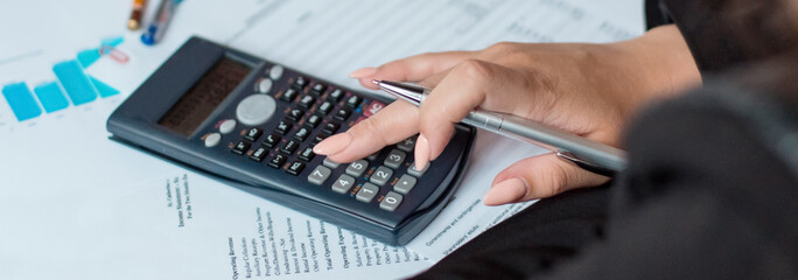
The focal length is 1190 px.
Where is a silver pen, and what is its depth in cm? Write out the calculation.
Location: (527, 133)
Opposite edges: (371, 82), (625, 166)
Apparent size = sqrt((625 - 371)^2 + (166 - 82)^2) = 268 px
True size ≈ 10.9 cm
Distance = focal length * true size / apparent size = 1190 * 10.9 / 268 = 48.4 cm
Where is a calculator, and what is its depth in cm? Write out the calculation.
Location: (282, 135)
Opposite edges: (135, 90), (450, 198)
Apparent size = sqrt((450 - 135)^2 + (198 - 90)^2) = 333 px
True size ≈ 14.6 cm
Distance = focal length * true size / apparent size = 1190 * 14.6 / 333 = 52.2 cm
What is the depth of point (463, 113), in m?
0.480
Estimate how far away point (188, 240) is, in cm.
49.5
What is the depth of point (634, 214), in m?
0.313
